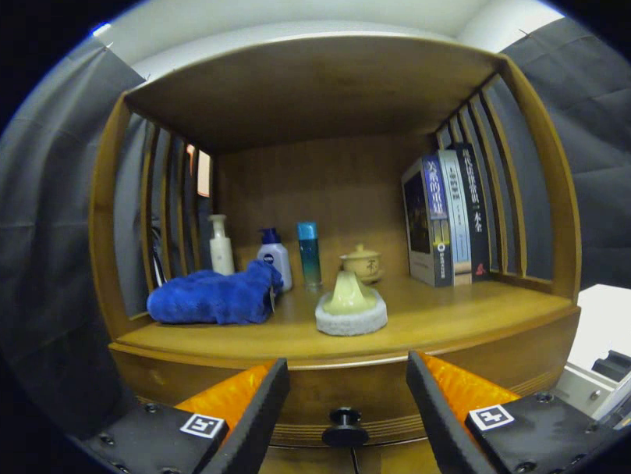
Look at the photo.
Judging by depth only, is the countertop seen at (447, 317) nearer to the viewer than the blue towel seen at (217, 297)? (Y/N)

Y

Judging by depth only, is the spot at (243, 268) nearer to the viewer than the white bottle seen at (221, 244)? (Y/N)

N

Judging by depth only, is the pump bottle seen at (275, 256) nearer to the viewer than the spot at (334, 328)? (Y/N)

N

Judging by depth only, is the small lidded pot seen at (363, 263) nearer to the viewer than the spot at (448, 158)? (Y/N)

N

Judging by depth only, is the teal can seen at (309, 253) nearer to the viewer than the spot at (310, 393)? (Y/N)

N

Tell me how far into the scene the spot at (283, 75) sits, measured from the camera. Answer in cm. Roughly is fine. Don't use digits.

thirty-one centimetres

What depth would a depth sensor at the camera report for the spot at (509, 268)? Answer in cm. Roughly is fine. Don't use digits.

thirty-two centimetres

Estimate the camera's range to the spot at (257, 294). Answer in cm. Roughly is fine. Don't use digits.

thirty centimetres

